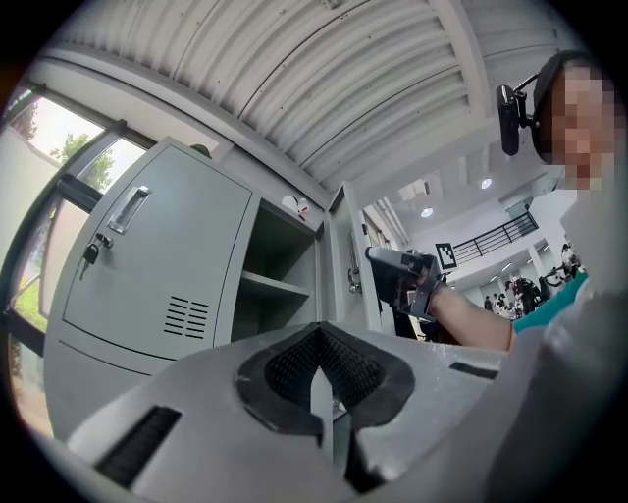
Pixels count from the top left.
How far is the spot at pixel <376, 219> from where the picture was taken? Answer: Close to 193.3 in.
How far is the spot at pixel <339, 175> from where the picture was taken? Answer: Close to 58.8 in.
How far is the spot at pixel <300, 239> from where the picture was taken? Answer: Close to 23.6 in.
How far is the spot at pixel <254, 137> from where the picture was taken? Answer: Close to 40.2 in.
How far is the spot at pixel <422, 192> from where the picture was taken? Answer: Close to 169.6 in.
How far is the spot at pixel <291, 318> from where the picture was taken? Answer: Close to 20.4 in.
